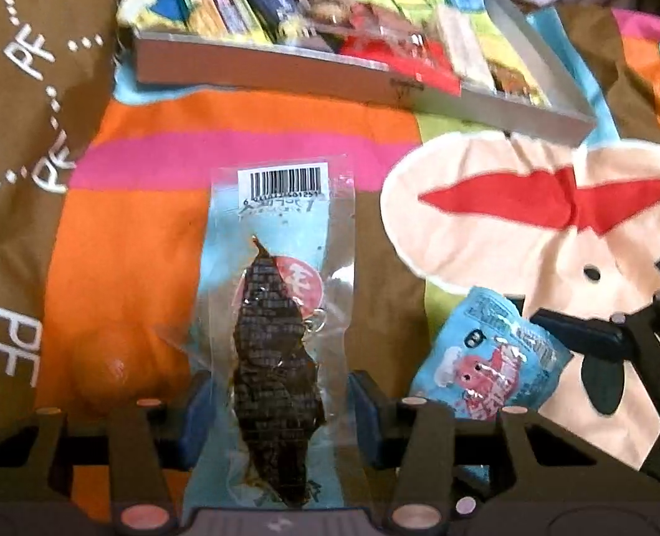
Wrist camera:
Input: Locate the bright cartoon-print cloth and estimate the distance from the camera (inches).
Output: [528, 224], 11.2 inches
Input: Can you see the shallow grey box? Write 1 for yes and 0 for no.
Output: 1
